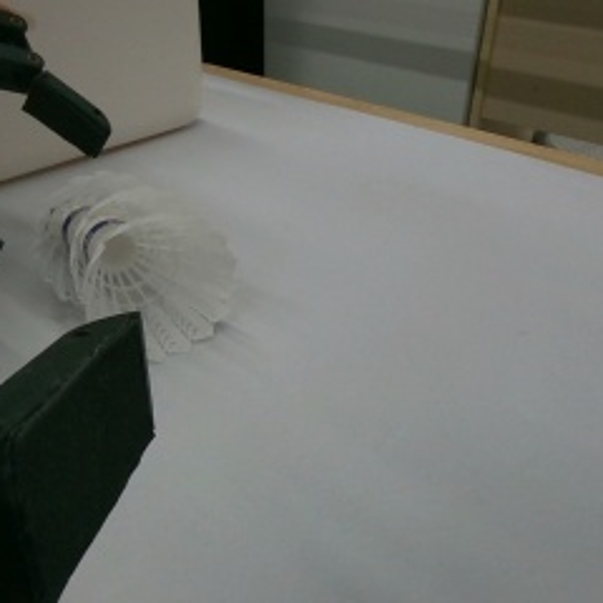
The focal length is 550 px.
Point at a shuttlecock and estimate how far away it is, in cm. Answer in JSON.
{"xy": [134, 255], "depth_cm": 24.3}
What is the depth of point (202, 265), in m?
0.250
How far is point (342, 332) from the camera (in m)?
0.248
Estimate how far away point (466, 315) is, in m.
0.262
